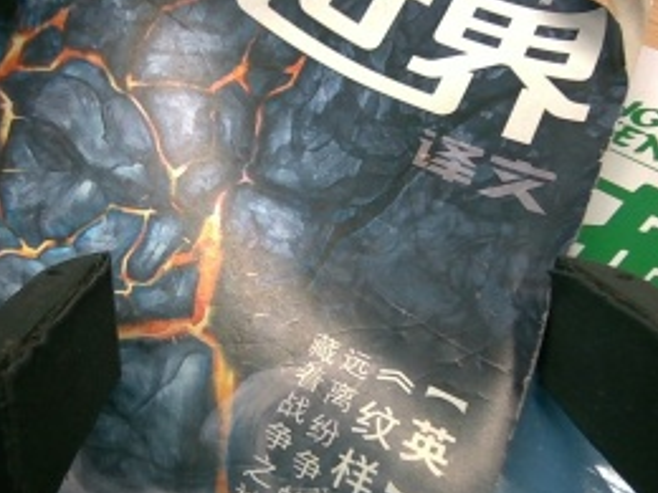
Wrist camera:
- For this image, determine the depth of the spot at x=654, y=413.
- Looks like 6.7 centimeters.
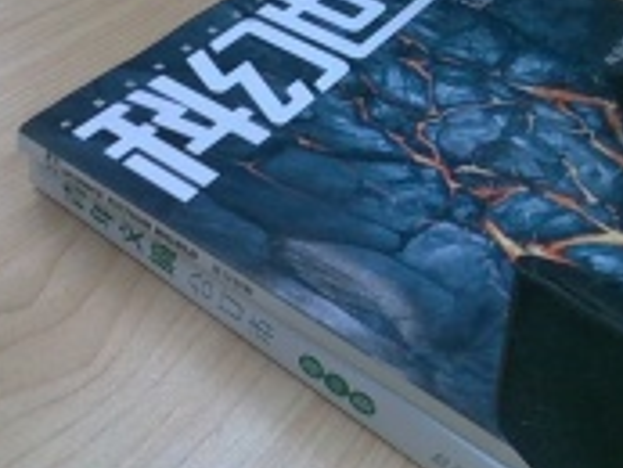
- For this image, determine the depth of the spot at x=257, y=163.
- Looks like 21.6 centimeters.
